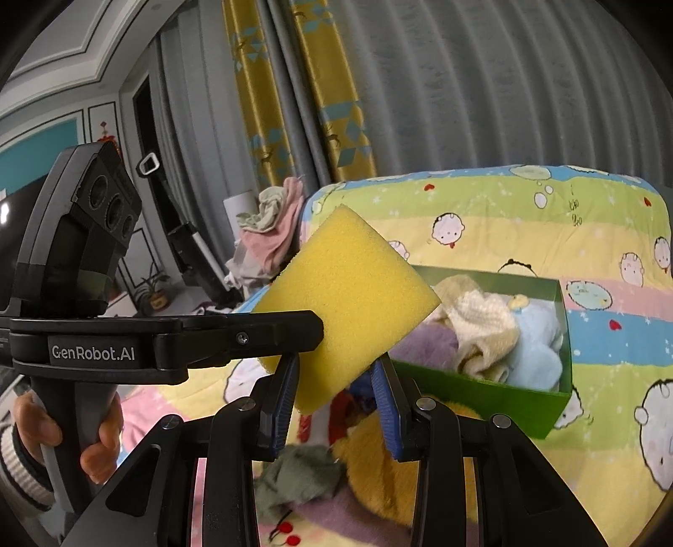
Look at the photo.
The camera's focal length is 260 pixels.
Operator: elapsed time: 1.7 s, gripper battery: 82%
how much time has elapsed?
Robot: 1.7 s have elapsed.
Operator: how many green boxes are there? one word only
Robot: one
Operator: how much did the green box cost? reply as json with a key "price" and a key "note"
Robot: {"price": null, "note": "can't tell the price from the photo"}
Operator: Is point (231, 332) farther from the camera than point (476, 224)? Return a boolean.
Robot: false
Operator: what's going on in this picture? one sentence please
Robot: a black gripper is holding a yellow sponge in front of a colorful cartoon-print cover, with a green box of soft items and more fabric things around it.
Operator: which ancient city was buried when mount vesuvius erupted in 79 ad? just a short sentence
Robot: pompeii was buried by the eruption.
Operator: How much farther from the camera is point (451, 252) than point (366, 412)? Roughly is fine. Reply in plain English.
Robot: 0.26 metres more distance.
Operator: Can you tell how far point (499, 252) is from the camera? Roughly is fine. Reply in plain English.
Robot: Its depth is about 0.45 metres.
Operator: Who's farther from the camera here, point (343, 195) or the point at (538, 345)? Reply in plain English.
Robot: Point (343, 195) is further.
